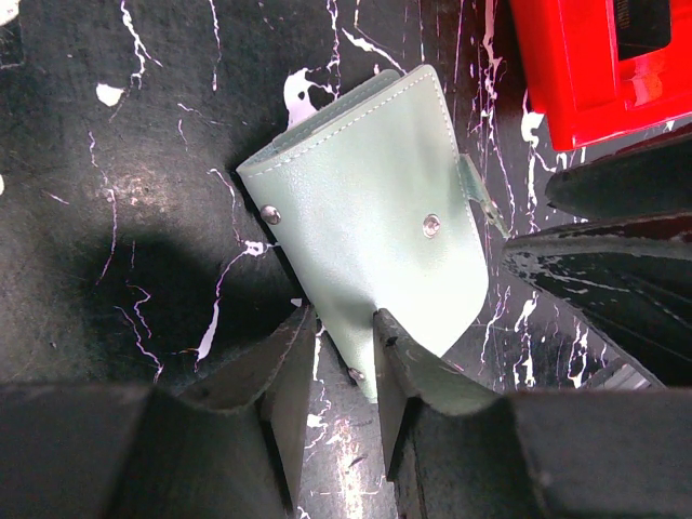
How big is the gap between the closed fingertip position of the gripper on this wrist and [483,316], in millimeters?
98

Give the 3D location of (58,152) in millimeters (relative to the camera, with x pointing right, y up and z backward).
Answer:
(-72, 27, -103)

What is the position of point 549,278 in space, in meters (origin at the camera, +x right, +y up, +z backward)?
(0.060, -0.004, -0.125)

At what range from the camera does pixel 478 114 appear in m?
0.189

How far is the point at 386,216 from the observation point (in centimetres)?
14.5

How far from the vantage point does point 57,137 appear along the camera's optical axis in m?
0.103

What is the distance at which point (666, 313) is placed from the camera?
0.103m

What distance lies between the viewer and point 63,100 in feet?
0.335

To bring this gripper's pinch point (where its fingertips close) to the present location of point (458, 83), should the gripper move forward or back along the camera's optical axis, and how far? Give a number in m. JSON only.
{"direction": "forward", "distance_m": 0.030}

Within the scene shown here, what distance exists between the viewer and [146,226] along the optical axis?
11.8 centimetres

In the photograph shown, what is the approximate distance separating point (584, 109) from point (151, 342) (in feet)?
0.607

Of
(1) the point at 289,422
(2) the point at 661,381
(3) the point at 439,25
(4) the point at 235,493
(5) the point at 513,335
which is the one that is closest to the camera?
(4) the point at 235,493

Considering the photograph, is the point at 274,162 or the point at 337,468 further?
the point at 337,468

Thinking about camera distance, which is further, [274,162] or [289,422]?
[274,162]

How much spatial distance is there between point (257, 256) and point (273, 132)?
0.132 feet

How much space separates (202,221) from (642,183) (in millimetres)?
135

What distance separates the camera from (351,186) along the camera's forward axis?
0.441 ft

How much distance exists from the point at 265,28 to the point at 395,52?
0.053m

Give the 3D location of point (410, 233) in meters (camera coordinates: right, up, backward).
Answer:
(0.023, 0.011, -0.153)

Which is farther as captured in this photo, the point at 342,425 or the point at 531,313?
the point at 531,313

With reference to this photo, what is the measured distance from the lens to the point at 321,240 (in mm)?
134

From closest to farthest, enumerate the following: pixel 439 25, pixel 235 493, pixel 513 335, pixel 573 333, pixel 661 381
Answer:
1. pixel 235 493
2. pixel 661 381
3. pixel 439 25
4. pixel 513 335
5. pixel 573 333

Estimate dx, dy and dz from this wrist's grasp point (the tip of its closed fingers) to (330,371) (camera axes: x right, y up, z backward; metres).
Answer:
(-0.005, -0.023, -0.015)

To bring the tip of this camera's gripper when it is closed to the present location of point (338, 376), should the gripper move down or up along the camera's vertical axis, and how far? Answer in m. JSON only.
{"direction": "down", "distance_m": 0.026}

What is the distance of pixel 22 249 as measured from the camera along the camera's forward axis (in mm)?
102

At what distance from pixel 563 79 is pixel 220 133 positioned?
137mm

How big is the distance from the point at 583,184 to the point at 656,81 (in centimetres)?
8.3
